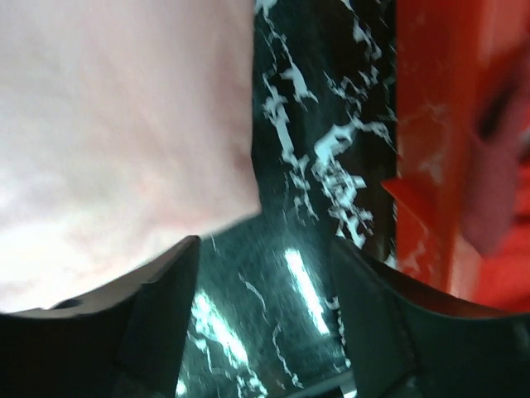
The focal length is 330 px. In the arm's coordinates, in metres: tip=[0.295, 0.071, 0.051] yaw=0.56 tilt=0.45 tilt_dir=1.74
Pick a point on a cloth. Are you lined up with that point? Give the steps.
Cloth: pixel (126, 95)
Where the gripper would land: (252, 205)
Error right in the image ≈ -0.056 m
Error up in the image ≈ 0.063 m
Image right, in the arm's axes = (cos(yaw), sin(yaw)) = (cos(0.56), sin(0.56)) = (0.847, 0.531)
Image up, in the arm's axes = (-sin(yaw), cos(yaw)) = (-0.531, 0.847)
Move = error right * image right + error up * image up = -0.056 * (0.847, 0.531) + 0.063 * (-0.531, 0.847) = (-0.081, 0.024) m
Goal = tip + move = (0.295, 0.071) + (-0.081, 0.024) = (0.214, 0.095) m
Distance to move = sqrt((-0.081)^2 + 0.024^2) = 0.084 m
Lined up (within 0.02 m)? 0.084 >= 0.02, so no
